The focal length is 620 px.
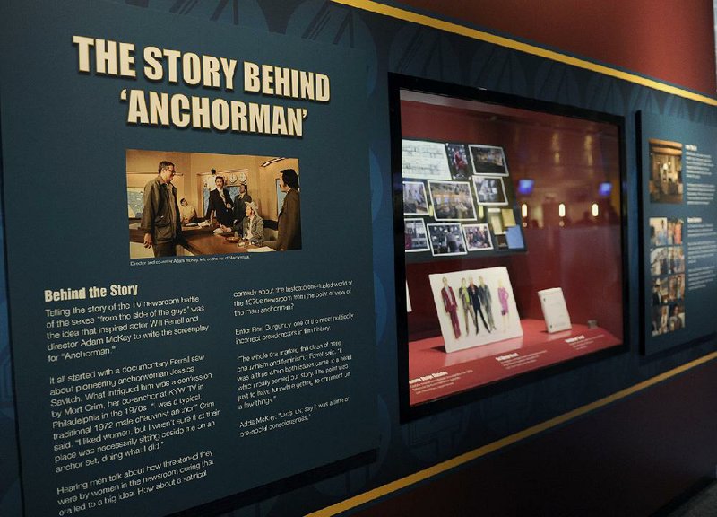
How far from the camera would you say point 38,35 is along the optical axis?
4.51 feet

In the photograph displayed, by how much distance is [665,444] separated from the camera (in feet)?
11.7

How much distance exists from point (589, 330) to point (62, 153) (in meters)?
2.59

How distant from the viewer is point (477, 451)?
2.43 m

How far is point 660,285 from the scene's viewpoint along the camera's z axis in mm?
3426

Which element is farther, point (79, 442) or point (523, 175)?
point (523, 175)

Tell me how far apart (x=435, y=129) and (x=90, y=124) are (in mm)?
1390

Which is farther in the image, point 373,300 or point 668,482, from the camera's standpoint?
point 668,482

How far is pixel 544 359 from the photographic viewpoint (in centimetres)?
279

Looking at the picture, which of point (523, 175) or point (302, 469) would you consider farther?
point (523, 175)

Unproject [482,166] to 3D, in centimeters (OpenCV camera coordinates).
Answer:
(56, -41, 281)

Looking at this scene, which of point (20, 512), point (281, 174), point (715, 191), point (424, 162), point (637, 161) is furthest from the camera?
point (715, 191)

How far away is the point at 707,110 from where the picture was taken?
3896 millimetres

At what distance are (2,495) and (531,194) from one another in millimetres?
2392

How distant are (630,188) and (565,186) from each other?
1.52 feet

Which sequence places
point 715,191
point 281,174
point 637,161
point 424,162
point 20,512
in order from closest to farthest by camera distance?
1. point 20,512
2. point 281,174
3. point 424,162
4. point 637,161
5. point 715,191

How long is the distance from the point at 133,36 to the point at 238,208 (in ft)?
1.63

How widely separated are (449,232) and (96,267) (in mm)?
1552

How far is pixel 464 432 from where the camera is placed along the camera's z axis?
2.38m

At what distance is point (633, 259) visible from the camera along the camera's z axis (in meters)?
3.27

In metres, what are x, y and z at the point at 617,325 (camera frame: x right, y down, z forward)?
(1.33, 0.34, 3.21)

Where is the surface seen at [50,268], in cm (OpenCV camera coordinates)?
(-69, 2, 140)

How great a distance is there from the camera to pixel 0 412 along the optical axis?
1363mm
